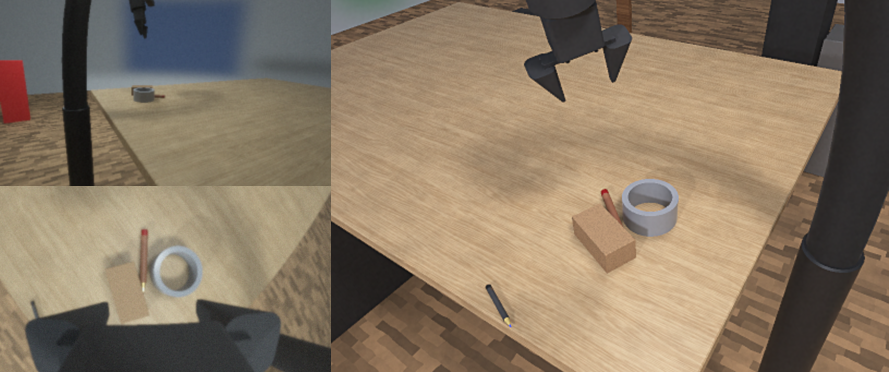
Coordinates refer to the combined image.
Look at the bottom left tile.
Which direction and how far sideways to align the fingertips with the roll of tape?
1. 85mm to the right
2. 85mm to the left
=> 1.
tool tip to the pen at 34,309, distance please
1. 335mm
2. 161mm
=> 1.
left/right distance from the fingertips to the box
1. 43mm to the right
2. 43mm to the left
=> 2.
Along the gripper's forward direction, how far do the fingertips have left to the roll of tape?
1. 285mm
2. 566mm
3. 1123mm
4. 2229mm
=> 1.
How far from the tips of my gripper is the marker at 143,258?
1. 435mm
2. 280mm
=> 2.
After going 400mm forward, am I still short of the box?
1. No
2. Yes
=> 1.
